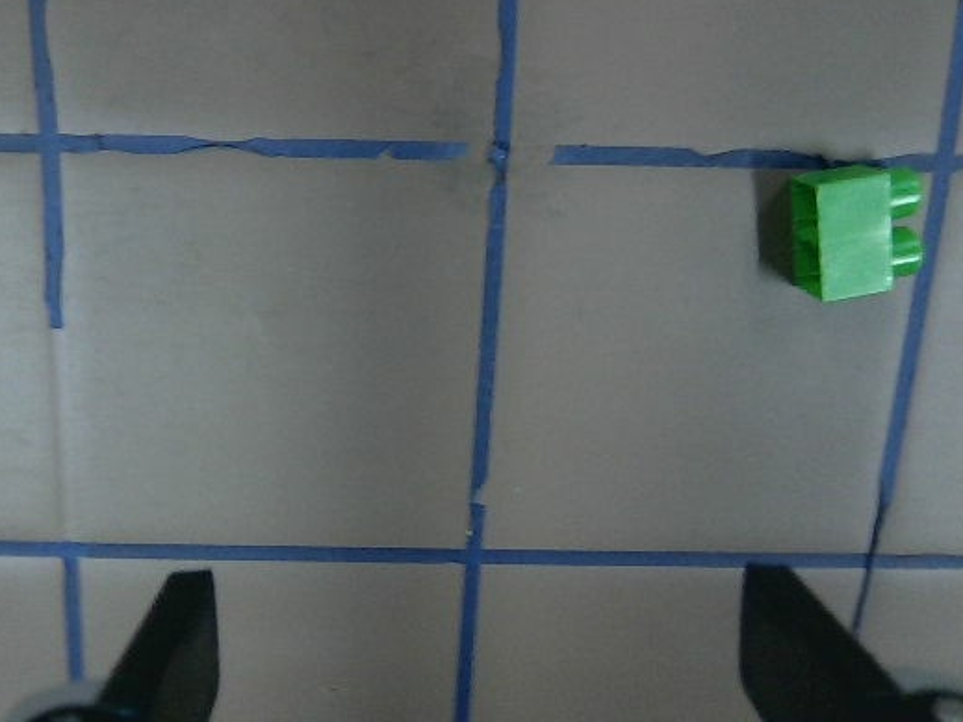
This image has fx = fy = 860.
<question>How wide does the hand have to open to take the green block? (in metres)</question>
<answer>0.060 m</answer>
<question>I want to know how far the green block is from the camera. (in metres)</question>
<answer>Depth: 0.436 m.</answer>
